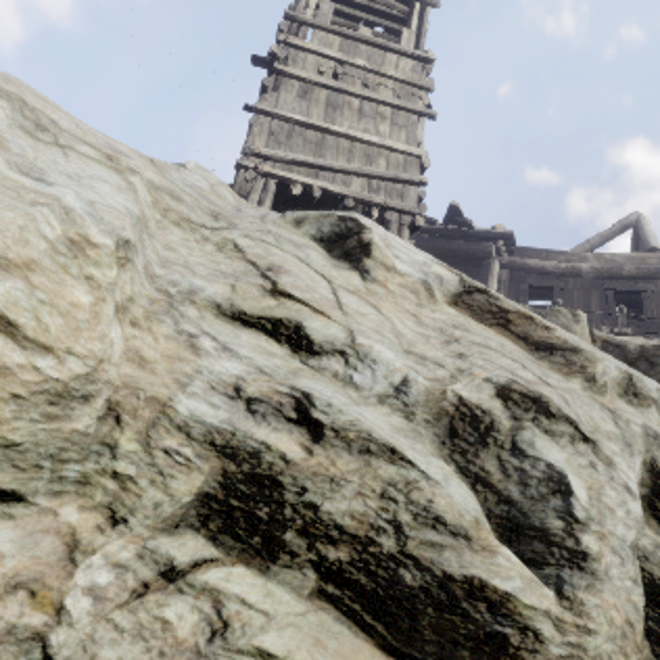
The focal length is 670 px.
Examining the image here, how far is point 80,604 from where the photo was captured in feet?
8.12

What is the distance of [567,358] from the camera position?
471cm

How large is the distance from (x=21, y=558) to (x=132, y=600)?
1.45 ft

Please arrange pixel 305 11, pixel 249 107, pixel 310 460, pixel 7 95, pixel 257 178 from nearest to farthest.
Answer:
pixel 310 460 → pixel 7 95 → pixel 257 178 → pixel 305 11 → pixel 249 107

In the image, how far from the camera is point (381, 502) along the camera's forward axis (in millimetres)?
3101

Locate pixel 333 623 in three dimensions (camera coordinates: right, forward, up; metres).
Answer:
(0.00, 3.05, -1.21)

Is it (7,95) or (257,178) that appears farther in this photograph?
(257,178)

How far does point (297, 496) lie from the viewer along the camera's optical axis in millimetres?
2997

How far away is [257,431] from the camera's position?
3.02 meters

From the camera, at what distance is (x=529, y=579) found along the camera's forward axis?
3317 millimetres

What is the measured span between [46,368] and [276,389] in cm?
110

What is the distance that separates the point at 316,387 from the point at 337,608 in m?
0.94

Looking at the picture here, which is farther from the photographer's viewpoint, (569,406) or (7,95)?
(569,406)

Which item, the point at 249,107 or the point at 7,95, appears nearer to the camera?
the point at 7,95

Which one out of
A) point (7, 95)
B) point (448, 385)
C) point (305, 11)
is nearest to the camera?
point (7, 95)

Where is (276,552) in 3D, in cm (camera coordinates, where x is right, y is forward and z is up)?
(-24, 300, -92)

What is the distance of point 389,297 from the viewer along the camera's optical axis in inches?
184

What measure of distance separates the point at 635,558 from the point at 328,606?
6.63 feet

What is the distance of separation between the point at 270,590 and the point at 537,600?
122 cm

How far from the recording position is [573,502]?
3556 mm

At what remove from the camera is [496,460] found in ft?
12.2

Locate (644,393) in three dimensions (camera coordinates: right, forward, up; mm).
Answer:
(2331, 5226, -429)

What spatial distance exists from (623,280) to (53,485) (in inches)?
784
